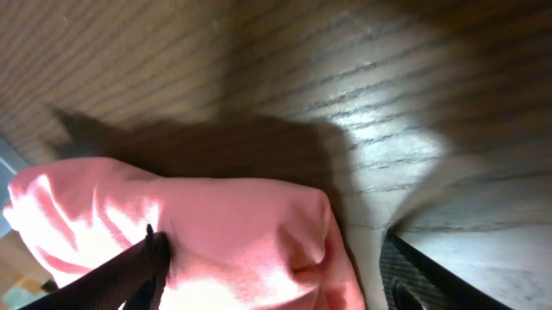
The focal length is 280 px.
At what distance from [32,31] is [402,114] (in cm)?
14.1

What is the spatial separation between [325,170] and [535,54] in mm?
54

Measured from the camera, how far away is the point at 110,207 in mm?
107

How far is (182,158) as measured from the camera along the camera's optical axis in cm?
11.7

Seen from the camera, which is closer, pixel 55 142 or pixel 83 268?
pixel 83 268

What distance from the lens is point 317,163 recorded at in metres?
0.087

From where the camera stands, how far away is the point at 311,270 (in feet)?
0.289

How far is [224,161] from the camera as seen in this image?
0.106 meters

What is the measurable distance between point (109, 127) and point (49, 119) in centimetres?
5.2

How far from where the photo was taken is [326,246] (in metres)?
0.096

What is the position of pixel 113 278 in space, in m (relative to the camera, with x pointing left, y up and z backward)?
(0.037, -0.029, -0.064)

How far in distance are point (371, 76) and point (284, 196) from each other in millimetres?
43

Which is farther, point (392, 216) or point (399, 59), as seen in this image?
point (392, 216)

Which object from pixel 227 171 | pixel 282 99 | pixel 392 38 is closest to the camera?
pixel 392 38

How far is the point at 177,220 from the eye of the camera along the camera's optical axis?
3.66 inches

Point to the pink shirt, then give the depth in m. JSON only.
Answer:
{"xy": [216, 225], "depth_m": 0.088}

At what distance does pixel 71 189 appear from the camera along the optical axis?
121mm

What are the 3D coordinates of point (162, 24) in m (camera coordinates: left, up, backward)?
(0.033, 0.038, -0.082)
